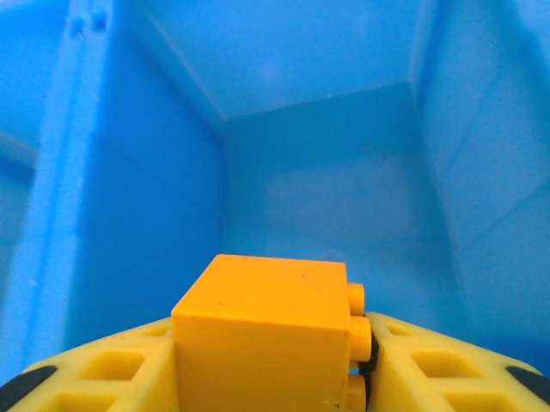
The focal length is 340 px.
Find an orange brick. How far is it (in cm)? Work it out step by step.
Pixel: (262, 330)
Endpoints: (174, 333), (350, 333)
Span in pixels = 350 − 174 = 176 px
True span ≈ 3.6 cm
Distance = focal length × true span ÷ span in pixels = 340 × 3.6 ÷ 176 = 7.0 cm
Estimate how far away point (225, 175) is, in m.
0.221
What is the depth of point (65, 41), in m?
0.132
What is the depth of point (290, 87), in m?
0.207
